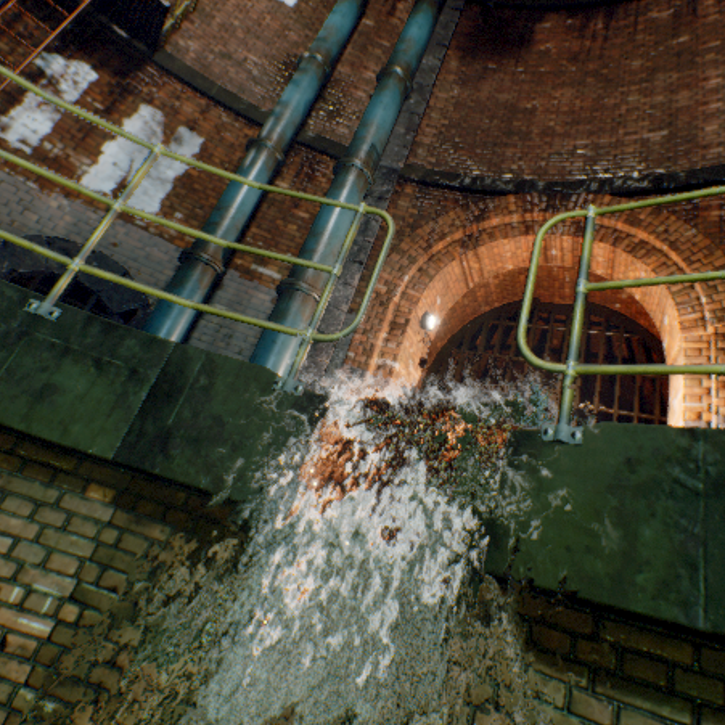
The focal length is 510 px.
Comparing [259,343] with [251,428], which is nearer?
[251,428]

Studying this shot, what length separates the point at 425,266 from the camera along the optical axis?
719 cm

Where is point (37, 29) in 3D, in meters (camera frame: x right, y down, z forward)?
(-4.20, -4.34, 6.53)

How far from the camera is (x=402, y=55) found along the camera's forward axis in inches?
317

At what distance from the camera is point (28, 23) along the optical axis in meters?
6.47

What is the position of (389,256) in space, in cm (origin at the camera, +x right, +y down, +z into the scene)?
(40, -152, 712)

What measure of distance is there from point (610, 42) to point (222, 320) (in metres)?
8.18

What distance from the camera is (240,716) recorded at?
8.46ft

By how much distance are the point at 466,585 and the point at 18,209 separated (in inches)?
258

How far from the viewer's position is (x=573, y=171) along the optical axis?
23.9ft

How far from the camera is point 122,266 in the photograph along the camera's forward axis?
6.42m

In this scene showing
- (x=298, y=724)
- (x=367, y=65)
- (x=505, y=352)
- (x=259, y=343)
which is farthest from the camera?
(x=505, y=352)

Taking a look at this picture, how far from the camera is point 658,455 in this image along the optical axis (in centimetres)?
199

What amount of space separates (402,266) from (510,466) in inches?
201

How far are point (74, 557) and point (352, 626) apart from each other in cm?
151

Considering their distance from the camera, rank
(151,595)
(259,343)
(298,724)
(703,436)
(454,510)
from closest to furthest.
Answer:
(703,436), (298,724), (151,595), (454,510), (259,343)

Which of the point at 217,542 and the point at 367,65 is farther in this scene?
the point at 367,65

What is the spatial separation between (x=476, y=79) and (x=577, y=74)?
175 cm

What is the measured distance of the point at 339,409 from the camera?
6.34 metres

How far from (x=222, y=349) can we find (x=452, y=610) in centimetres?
490

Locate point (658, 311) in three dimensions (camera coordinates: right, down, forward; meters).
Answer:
(3.82, -0.68, 6.33)

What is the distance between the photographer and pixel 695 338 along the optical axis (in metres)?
5.47

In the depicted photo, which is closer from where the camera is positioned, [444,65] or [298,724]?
[298,724]
